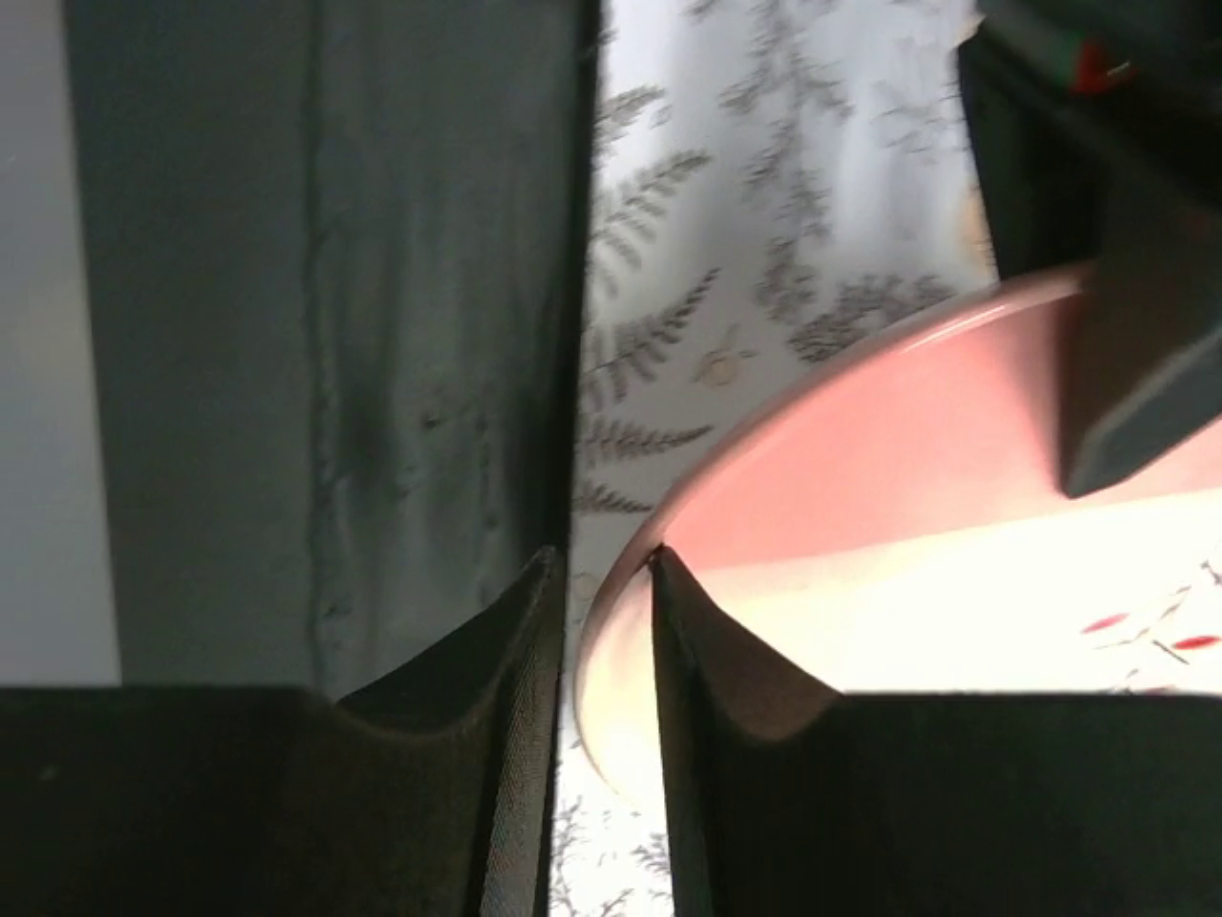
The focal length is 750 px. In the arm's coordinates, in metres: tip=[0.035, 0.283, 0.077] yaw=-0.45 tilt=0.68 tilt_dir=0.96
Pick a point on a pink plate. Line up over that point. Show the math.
Pink plate: at (884, 526)
Spot straight below the gripper: (604, 563)
Gap right in the picture ≈ 0.054 m
Gap up in the picture ≈ 0.008 m
Picture right, in the arm's axes = (cos(yaw), sin(yaw)) = (cos(-0.45), sin(-0.45)) = (0.900, -0.435)
Picture up, in the arm's axes = (-sin(yaw), cos(yaw)) = (0.435, 0.900)
Move = gap right × picture right + gap up × picture up = 0.054 × (0.900, -0.435) + 0.008 × (0.435, 0.900) = (0.052, -0.016) m
Goal = tip + move = (0.035, 0.283) + (0.052, -0.016) = (0.087, 0.267) m
Length of the move = √(0.052² + (-0.016)²) = 0.054 m
Already lined up (within 0.02 m)? 0.054 ≥ 0.02, so no
